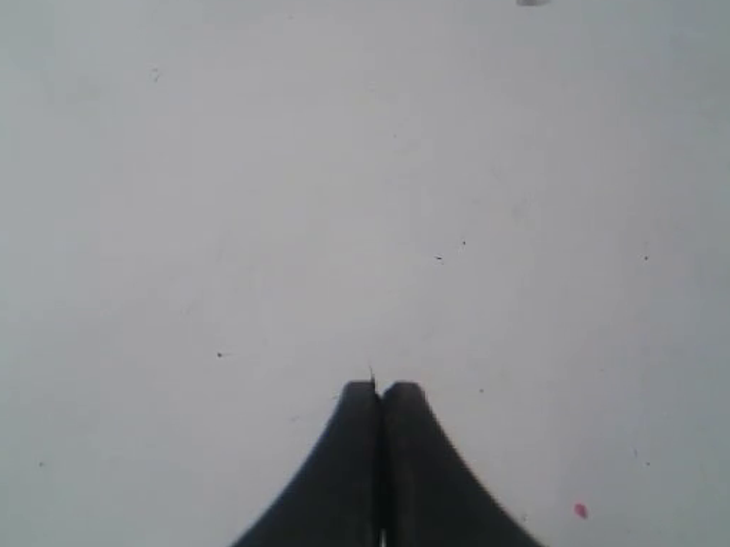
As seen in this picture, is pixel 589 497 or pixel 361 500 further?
pixel 589 497

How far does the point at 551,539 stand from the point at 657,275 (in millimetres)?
137

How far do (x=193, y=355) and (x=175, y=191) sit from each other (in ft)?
0.40

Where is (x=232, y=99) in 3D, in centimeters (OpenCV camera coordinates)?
(-8.6, -11.3, 45.6)

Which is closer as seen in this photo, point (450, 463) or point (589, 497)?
point (450, 463)

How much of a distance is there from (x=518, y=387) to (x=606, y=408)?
0.109 feet

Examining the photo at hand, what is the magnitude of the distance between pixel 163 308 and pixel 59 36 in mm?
321

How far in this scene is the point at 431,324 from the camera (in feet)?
1.02

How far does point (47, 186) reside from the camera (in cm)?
40.5

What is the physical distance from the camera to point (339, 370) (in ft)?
0.97

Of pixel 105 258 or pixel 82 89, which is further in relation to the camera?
pixel 82 89

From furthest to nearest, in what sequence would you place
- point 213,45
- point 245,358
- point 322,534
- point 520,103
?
1. point 213,45
2. point 520,103
3. point 245,358
4. point 322,534

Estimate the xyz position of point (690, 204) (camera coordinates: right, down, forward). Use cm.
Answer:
(16.2, -3.5, 35.0)

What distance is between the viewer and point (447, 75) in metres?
0.46

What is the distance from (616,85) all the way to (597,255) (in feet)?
0.50

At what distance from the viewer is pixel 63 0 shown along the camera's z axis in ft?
1.93

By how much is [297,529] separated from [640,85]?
1.373 feet

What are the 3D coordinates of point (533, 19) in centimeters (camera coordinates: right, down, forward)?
(12.0, -18.2, 49.8)

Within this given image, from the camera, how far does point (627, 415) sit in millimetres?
271

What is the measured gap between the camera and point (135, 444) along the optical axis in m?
0.28

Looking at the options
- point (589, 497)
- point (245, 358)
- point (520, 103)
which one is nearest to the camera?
point (589, 497)

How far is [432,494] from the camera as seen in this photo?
0.08 meters

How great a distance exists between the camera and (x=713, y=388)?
276 millimetres
